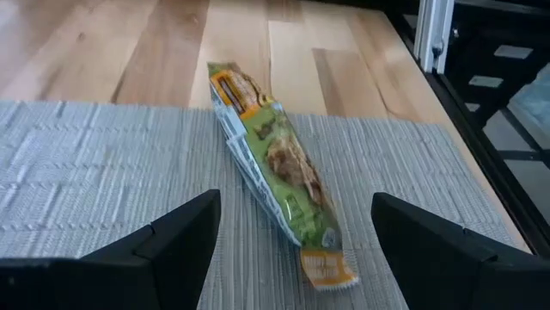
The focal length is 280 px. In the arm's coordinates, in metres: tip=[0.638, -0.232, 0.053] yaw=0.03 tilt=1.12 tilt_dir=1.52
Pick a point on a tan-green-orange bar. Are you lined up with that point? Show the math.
Tan-green-orange bar: pixel (276, 172)
Going straight down, the gripper lands at: (302, 206)
Gap right in the image ≈ -0.011 m
Gap up in the image ≈ 0.012 m
Image right, in the arm's axes = (cos(yaw), sin(yaw)) = (cos(0.03), sin(0.03)) = (1.000, 0.030)
Image up, in the arm's axes = (-sin(yaw), cos(yaw)) = (-0.030, 1.000)
Move = gap right · image right + gap up · image up = -0.011 · (1.000, 0.030) + 0.012 · (-0.030, 1.000) = (-0.011, 0.012) m
Goal = tip + move = (0.638, -0.232) + (-0.011, 0.012) = (0.627, -0.220) m
Distance to move = √((-0.011)² + 0.012²) = 0.016 m
Lined up (within 0.02 m)? 0.016 < 0.02, so yes
